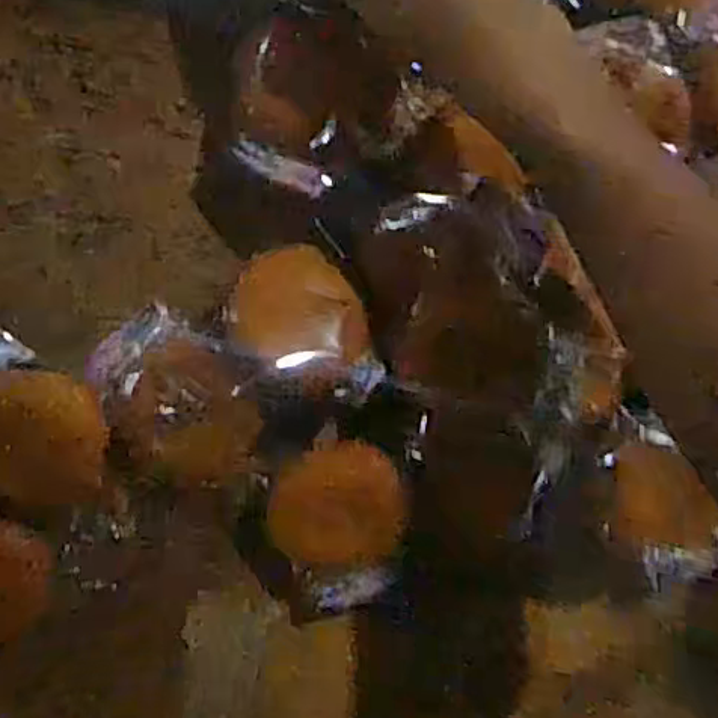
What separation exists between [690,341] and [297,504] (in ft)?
0.782

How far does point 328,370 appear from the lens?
0.486 metres

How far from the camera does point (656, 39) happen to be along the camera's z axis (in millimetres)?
493

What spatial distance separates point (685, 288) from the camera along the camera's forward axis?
0.507 m

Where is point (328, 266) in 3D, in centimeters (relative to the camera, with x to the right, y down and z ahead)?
(-1.7, -5.0, 47.6)

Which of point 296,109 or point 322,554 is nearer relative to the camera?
point 296,109

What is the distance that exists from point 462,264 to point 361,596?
0.200 metres

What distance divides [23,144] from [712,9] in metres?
0.386

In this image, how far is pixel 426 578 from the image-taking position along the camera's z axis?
529 mm

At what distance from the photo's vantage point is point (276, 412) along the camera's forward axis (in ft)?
1.632

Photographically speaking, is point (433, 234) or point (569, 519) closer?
point (433, 234)

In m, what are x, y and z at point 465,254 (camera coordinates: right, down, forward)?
(0.056, -0.056, 0.476)

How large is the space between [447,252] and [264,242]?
0.323ft

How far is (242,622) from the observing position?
1.730 ft

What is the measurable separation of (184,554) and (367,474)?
0.116m

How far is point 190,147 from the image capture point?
1.560 ft

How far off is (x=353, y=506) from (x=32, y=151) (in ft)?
0.862

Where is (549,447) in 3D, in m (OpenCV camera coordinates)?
(0.109, 0.050, 0.522)

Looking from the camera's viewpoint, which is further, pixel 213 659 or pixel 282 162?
pixel 213 659

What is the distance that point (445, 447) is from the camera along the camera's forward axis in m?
0.515

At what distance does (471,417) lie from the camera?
513 millimetres
